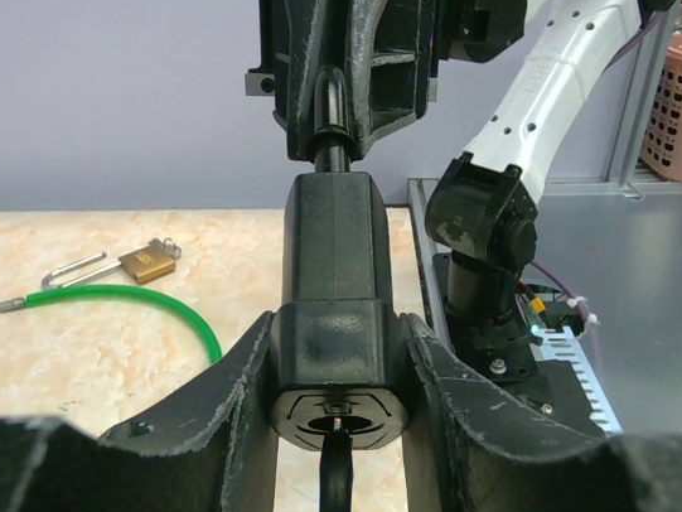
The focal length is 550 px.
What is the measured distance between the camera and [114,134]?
76.3cm

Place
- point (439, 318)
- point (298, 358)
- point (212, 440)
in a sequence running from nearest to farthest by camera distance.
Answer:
point (212, 440) → point (298, 358) → point (439, 318)

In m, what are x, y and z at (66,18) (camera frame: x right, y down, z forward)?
(-0.347, -0.300, 0.682)

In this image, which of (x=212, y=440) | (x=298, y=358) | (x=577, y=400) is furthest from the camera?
(x=577, y=400)

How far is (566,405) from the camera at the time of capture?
16.92 inches

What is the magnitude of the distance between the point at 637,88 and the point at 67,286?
0.734m

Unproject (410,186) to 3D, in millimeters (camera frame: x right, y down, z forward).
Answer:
(99, -100, 782)

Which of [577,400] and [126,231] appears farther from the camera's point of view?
[126,231]

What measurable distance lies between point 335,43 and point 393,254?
19.18 inches

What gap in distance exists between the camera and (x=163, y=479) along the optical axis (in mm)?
48

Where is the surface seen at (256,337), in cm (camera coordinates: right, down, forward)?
(-1.9, 1.8, 12.1)

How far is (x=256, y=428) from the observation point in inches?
3.81

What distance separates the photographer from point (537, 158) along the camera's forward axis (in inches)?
17.41

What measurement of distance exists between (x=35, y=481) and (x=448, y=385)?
0.072 metres

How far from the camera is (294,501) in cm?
37.4

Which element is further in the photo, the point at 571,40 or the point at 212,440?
the point at 571,40

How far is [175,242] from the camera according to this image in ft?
2.210

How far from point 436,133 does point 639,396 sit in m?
0.437

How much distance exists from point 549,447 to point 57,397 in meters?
0.488

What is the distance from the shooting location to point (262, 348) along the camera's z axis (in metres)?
0.114

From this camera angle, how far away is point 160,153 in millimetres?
774

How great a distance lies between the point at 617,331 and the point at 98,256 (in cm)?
56.7

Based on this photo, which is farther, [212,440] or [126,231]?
[126,231]
